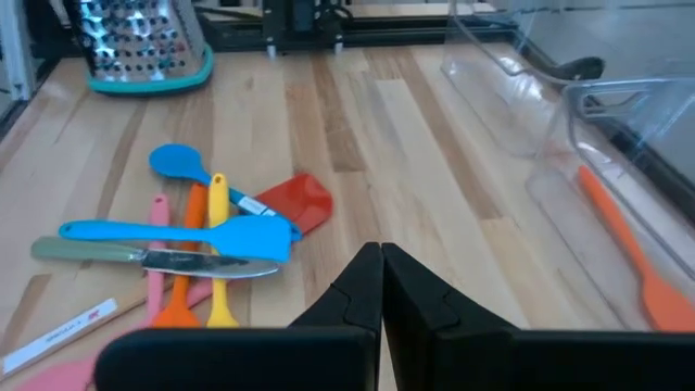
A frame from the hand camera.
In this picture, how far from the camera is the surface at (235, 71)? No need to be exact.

approx. 20 inches

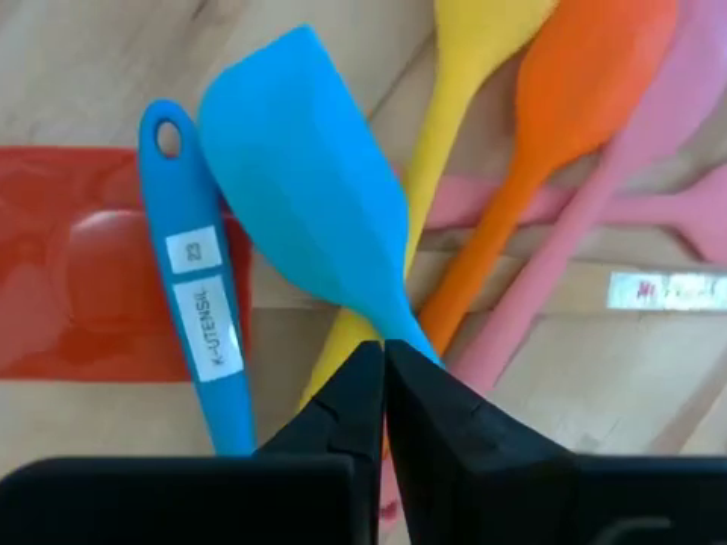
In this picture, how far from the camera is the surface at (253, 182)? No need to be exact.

approx. 4 inches

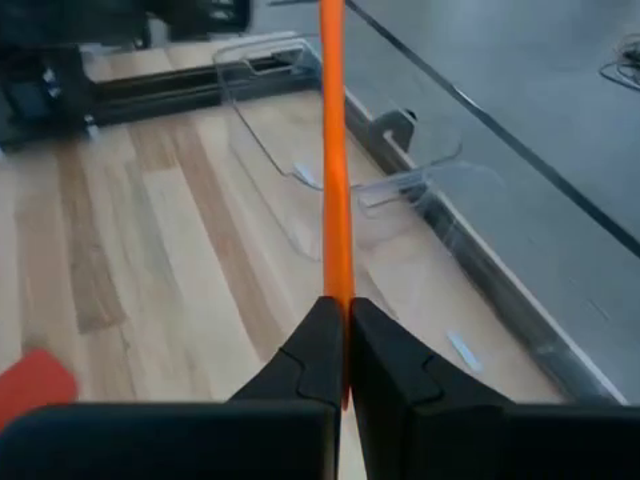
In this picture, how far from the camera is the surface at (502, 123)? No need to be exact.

approx. 92 inches

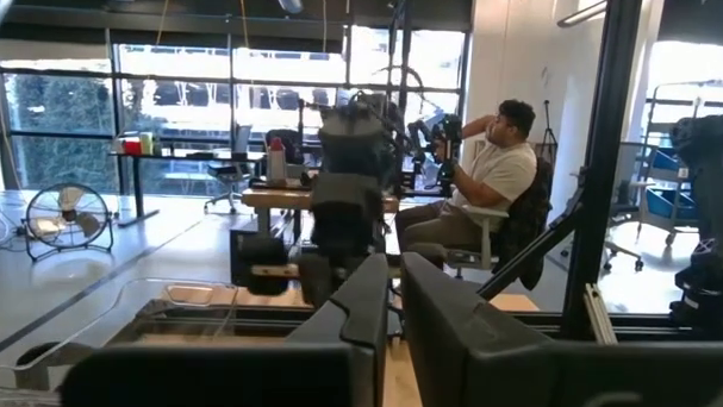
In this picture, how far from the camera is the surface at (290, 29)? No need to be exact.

approx. 163 inches

